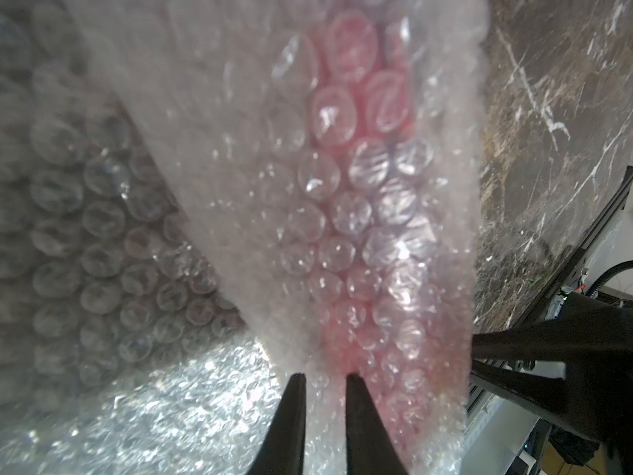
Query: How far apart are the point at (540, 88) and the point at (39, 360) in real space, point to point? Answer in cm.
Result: 29.3 cm
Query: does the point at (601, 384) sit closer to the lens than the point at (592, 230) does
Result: yes
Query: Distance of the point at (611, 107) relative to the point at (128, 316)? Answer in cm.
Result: 45.8 cm
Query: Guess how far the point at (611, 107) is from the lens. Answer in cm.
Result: 28.1 cm
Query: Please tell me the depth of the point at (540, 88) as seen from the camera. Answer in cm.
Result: 18.5 cm
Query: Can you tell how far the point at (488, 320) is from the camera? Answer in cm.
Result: 26.0 cm
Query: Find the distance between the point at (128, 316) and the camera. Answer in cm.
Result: 8.5 cm
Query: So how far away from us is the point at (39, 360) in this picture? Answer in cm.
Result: 7.6 cm
